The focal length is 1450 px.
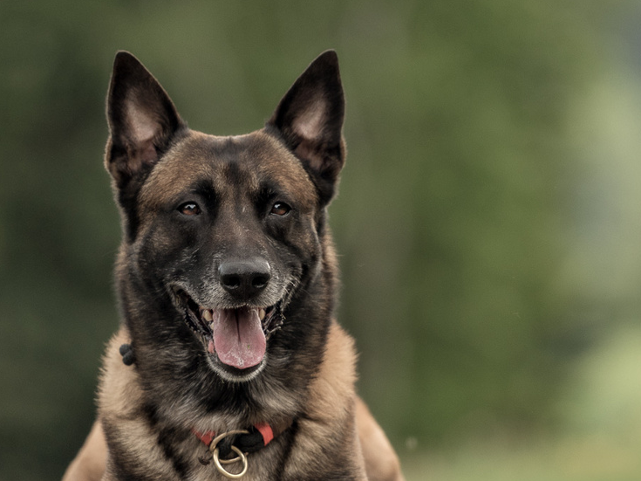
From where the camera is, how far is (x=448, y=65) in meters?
27.1

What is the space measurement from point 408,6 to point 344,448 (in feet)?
73.5

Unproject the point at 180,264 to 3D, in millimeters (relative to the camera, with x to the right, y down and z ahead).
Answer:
(-502, 85, 5195)

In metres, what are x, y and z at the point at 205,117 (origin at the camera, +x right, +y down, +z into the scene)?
(-2.01, -2.15, 25.48)

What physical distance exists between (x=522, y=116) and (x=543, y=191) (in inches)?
66.3

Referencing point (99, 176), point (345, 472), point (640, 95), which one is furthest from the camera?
point (640, 95)

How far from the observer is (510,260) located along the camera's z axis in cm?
2825

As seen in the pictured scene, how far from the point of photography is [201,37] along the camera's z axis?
24976 millimetres

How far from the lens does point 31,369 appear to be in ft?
79.6

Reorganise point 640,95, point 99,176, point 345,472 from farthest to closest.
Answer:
1. point 640,95
2. point 99,176
3. point 345,472

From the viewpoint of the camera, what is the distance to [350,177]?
26433mm

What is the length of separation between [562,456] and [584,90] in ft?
45.9

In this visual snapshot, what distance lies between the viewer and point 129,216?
559 cm

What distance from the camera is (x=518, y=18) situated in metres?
27.7

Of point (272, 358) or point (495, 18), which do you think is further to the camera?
point (495, 18)

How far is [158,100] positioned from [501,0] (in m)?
22.5

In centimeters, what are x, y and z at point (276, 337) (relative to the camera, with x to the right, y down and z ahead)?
(-16, 36, 535)

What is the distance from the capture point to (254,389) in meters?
5.20

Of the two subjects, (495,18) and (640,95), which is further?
(640,95)

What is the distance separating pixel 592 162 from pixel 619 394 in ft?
19.6

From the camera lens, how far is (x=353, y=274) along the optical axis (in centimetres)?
2653

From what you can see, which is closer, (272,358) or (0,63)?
(272,358)

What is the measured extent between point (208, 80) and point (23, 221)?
4203 mm
